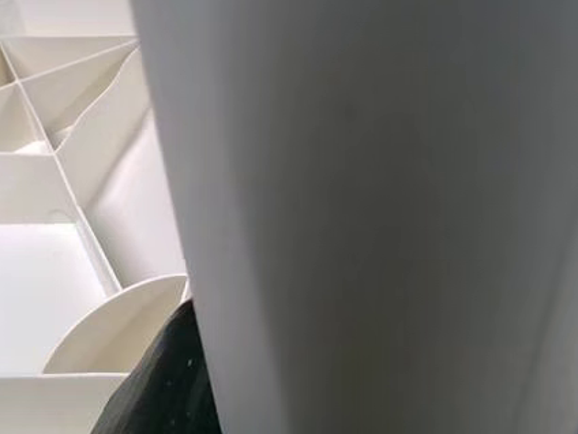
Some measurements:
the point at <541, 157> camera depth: 47 millimeters
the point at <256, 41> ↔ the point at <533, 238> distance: 30 millimeters
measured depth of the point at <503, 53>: 44 millimeters
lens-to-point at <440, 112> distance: 46 millimeters
